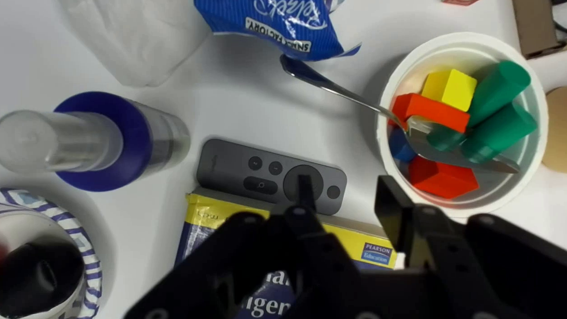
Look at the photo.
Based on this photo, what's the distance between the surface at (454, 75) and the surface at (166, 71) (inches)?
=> 10 in
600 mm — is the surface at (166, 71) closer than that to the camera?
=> Yes
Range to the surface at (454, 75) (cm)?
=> 29 cm
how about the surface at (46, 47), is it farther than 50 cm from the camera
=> No
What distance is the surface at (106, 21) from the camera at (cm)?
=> 25 cm
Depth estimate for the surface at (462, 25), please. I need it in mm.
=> 333 mm
